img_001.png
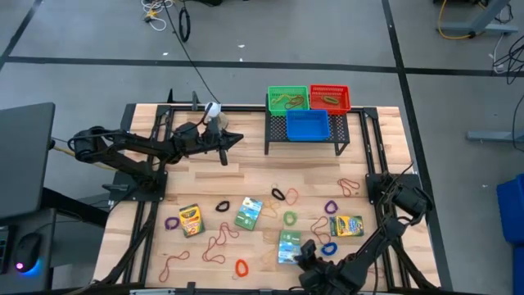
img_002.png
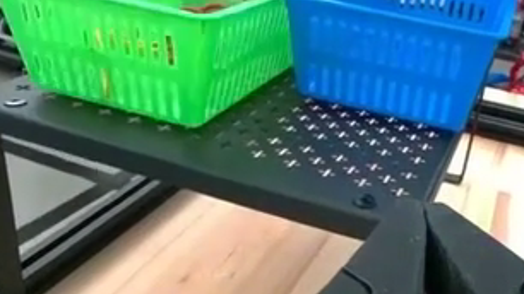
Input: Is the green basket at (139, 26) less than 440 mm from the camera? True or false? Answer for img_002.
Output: true
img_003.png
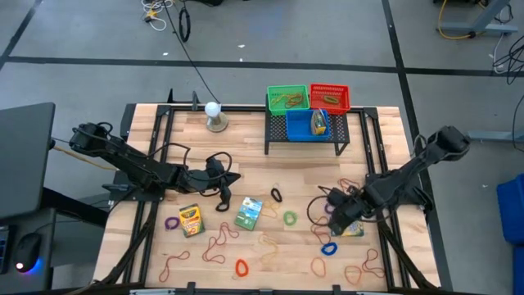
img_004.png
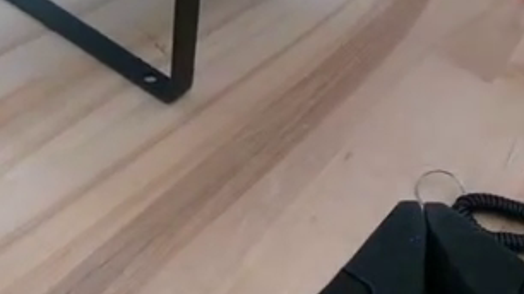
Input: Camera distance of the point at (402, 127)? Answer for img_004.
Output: approximately 309 mm
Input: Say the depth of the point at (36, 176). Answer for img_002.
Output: approximately 2093 mm
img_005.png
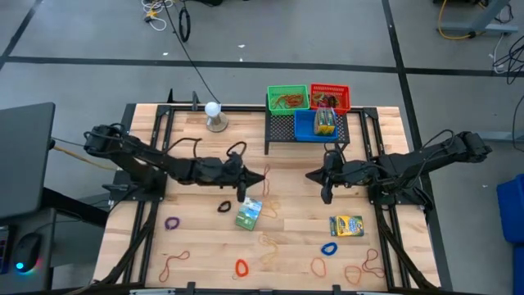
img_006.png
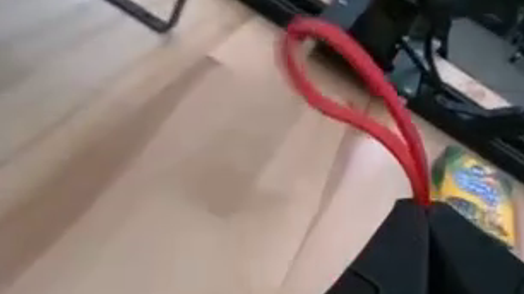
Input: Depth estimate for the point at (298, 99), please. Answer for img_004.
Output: approximately 312 mm
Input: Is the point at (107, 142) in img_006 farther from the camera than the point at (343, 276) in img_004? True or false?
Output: true
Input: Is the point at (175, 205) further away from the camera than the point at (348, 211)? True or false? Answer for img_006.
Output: false
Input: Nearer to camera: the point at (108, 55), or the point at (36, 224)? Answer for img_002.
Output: the point at (108, 55)
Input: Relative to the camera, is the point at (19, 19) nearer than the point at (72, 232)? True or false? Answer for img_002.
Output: true
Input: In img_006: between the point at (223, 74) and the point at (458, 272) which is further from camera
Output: the point at (223, 74)
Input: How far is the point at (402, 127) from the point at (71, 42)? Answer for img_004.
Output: approximately 184 mm
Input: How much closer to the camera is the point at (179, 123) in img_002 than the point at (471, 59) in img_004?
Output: 106 mm
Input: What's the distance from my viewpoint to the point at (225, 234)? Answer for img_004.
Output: approximately 247 mm
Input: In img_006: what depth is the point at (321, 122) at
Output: approximately 474 mm
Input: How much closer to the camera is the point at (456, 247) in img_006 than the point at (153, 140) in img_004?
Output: 198 mm
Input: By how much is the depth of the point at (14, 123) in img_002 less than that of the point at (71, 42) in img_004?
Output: 47 mm
